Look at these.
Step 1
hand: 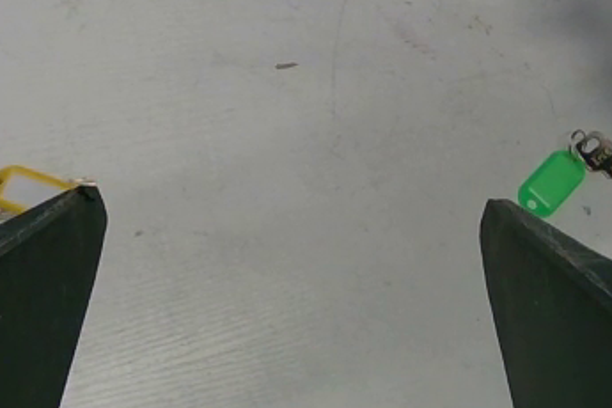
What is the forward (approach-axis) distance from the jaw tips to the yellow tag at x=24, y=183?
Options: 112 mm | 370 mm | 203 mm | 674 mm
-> 112 mm
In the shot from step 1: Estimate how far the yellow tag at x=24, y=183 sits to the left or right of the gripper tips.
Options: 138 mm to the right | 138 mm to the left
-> 138 mm to the left
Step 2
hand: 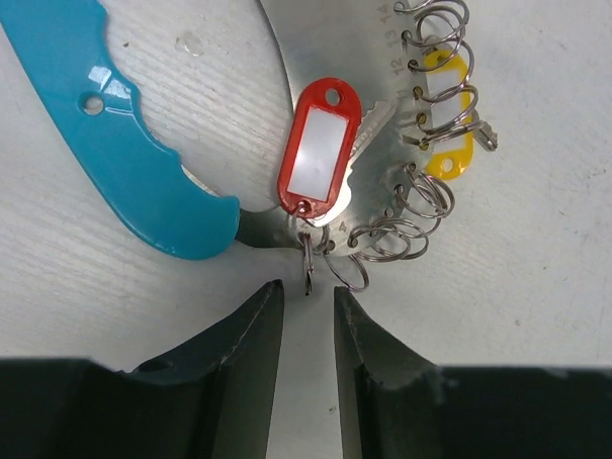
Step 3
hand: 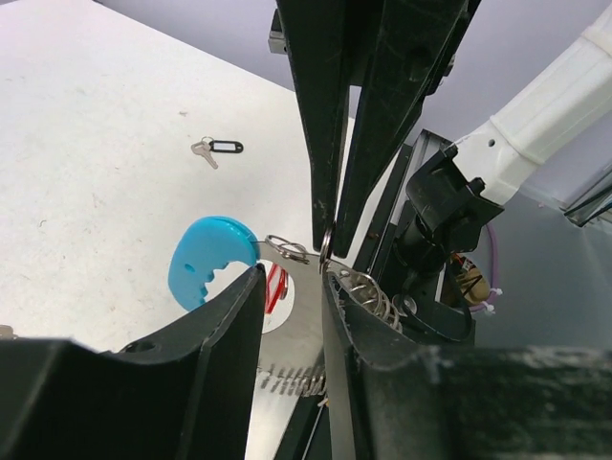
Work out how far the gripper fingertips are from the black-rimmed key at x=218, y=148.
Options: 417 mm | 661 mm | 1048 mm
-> 417 mm
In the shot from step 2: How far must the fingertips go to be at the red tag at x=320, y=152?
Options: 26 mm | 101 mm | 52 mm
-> 52 mm
